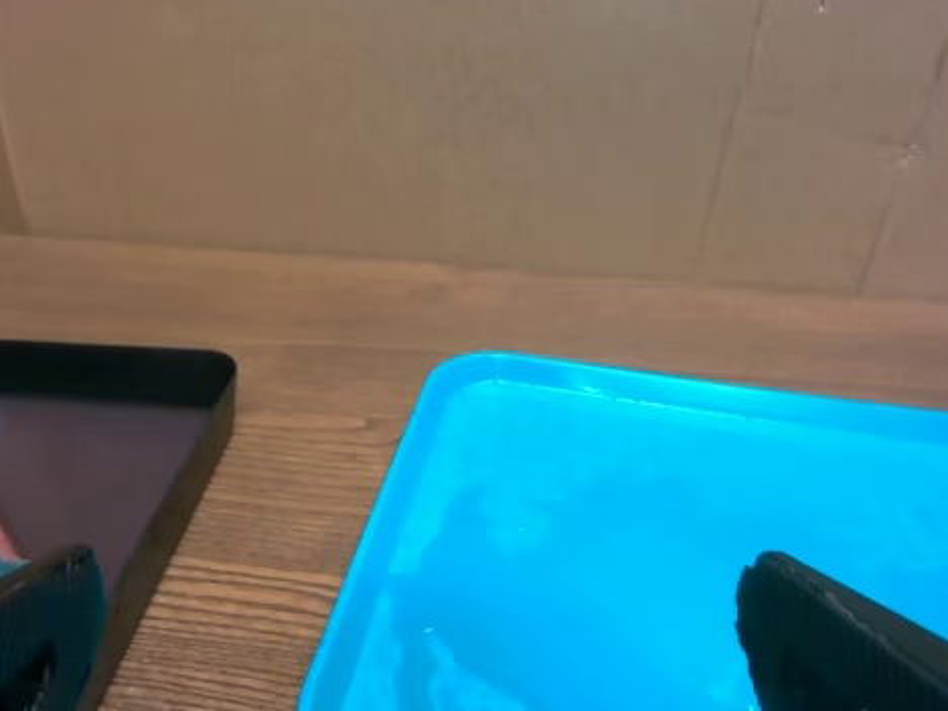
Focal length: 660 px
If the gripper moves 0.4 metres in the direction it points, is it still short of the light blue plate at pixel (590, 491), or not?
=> no
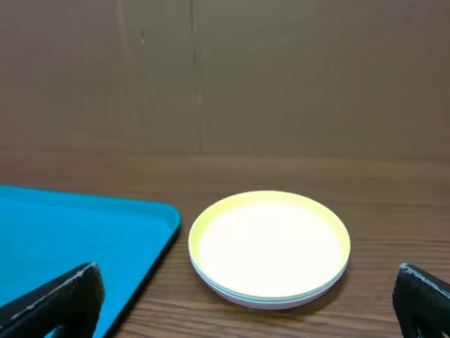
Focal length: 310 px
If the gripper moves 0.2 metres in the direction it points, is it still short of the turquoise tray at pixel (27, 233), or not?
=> yes
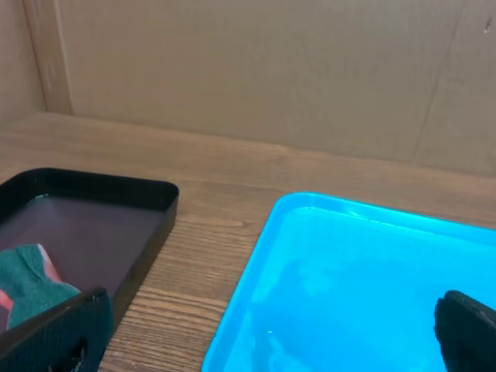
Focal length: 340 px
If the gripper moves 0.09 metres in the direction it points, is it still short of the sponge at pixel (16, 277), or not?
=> yes
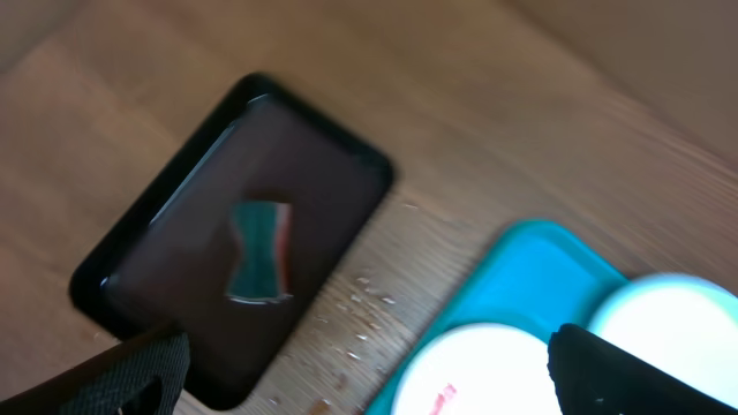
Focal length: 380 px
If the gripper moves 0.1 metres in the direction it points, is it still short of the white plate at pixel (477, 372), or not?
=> yes
